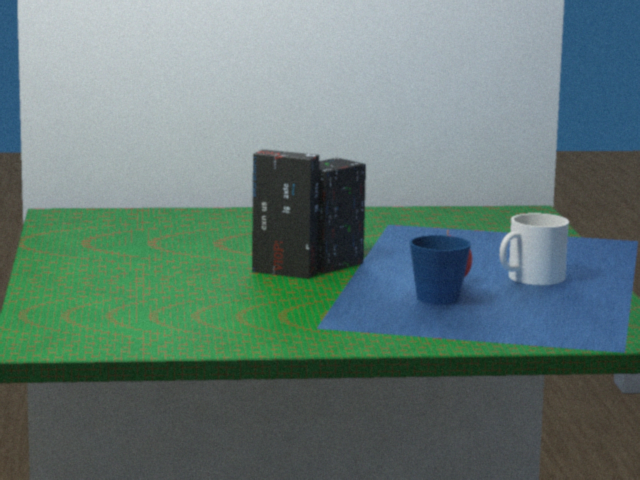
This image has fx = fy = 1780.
Prompt: From where this photo was taken, how far away is the box at (285, 213)?
[a] 10.75 m
[b] 6.78 m
[c] 2.70 m
[d] 4.28 m
Response: c

Prompt: Quick one: depth of the cup at (439, 267)?
[a] 4.32 m
[b] 2.57 m
Response: b

Prompt: Straight-line distance, the box at (285, 213) to the cup at (439, 267)?
[a] 0.15 m
[b] 0.27 m
Response: b

Prompt: Is the surface at (628, 314) at a shallower depth than the surface at (452, 209)?
[a] No
[b] Yes
Response: b

Prompt: i need the depth for the mug at (536, 249)
[a] 0.90 m
[b] 1.30 m
[c] 2.69 m
[d] 1.87 m
Response: c

